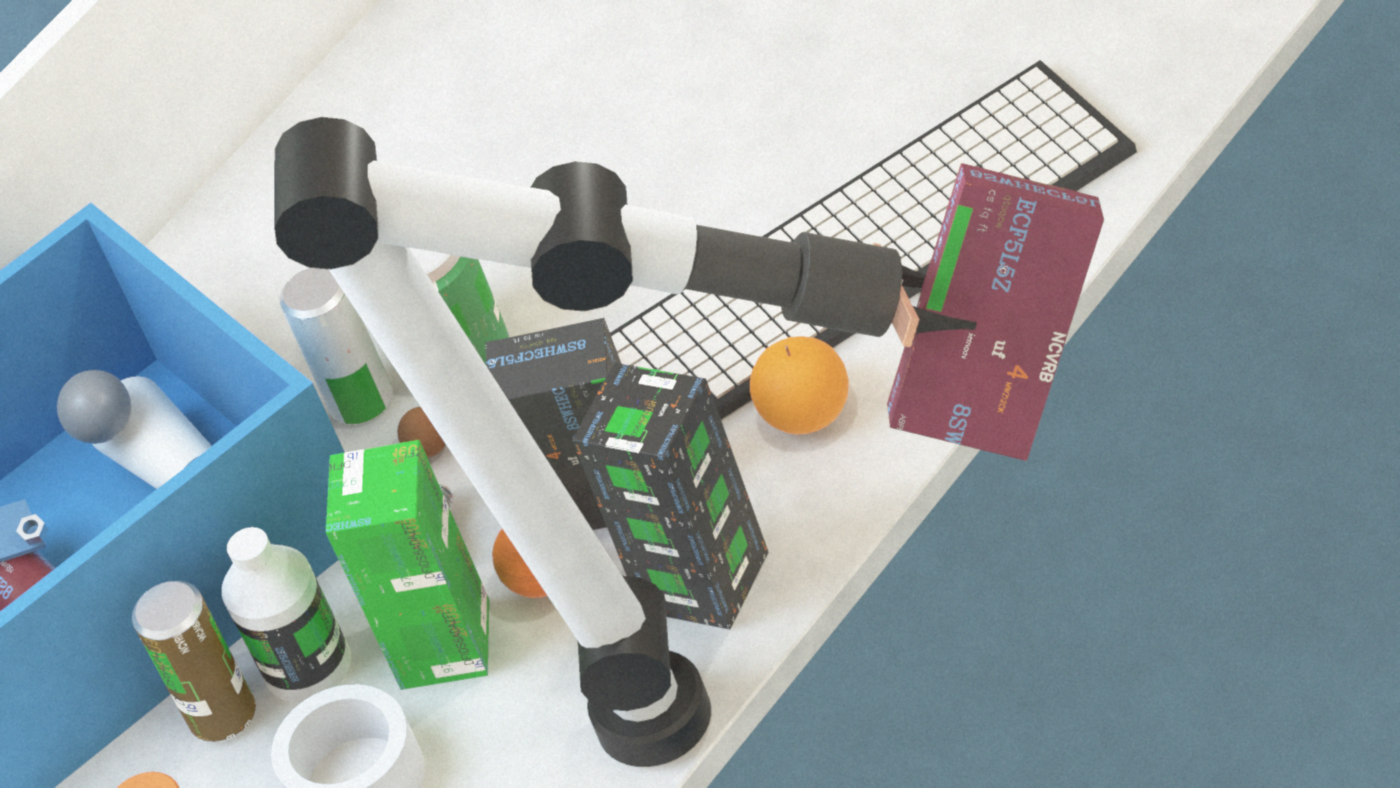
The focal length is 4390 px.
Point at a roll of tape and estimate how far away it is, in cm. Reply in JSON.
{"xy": [340, 726], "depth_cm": 319.6}
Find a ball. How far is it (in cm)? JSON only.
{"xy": [420, 430], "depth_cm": 334.8}
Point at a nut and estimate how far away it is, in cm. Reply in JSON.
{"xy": [27, 525], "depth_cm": 332.8}
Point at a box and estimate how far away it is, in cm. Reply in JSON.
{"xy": [408, 564], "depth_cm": 312.2}
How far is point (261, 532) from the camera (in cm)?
316.5
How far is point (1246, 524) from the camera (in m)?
3.94
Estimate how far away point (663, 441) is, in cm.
305.7
